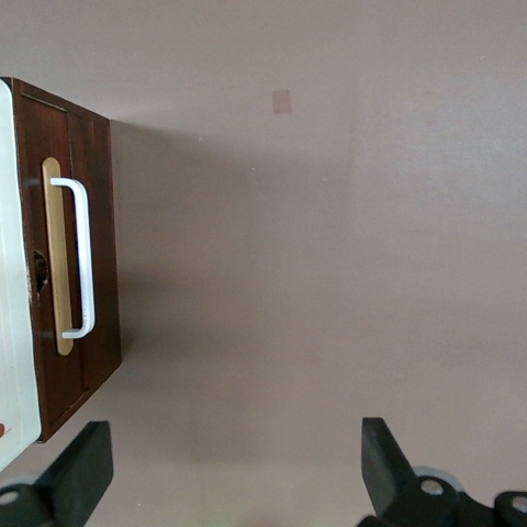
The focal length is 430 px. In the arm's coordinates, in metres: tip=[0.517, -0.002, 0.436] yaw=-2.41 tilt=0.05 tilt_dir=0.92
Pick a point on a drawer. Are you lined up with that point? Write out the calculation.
Drawer: at (96, 198)
Where the gripper would land: (269, 252)
Error right in the image ~ -0.212 m
Error up in the image ~ 0.076 m
Image right, in the arm's axes = (cos(yaw), sin(yaw)) = (cos(-2.41), sin(-2.41)) = (-0.744, -0.668)
Image up, in the arm's axes = (-sin(yaw), cos(yaw)) = (0.668, -0.744)
Move = error right * image right + error up * image up = -0.212 * (-0.744, -0.668) + 0.076 * (0.668, -0.744) = (0.208, 0.085) m
New position = tip + move = (0.517, -0.002) + (0.208, 0.085) = (0.725, 0.083) m
Distance to move = sqrt(0.208**2 + 0.085**2) = 0.225 m
Lined up (within 0.02 m)? 0.225 >= 0.02, so no
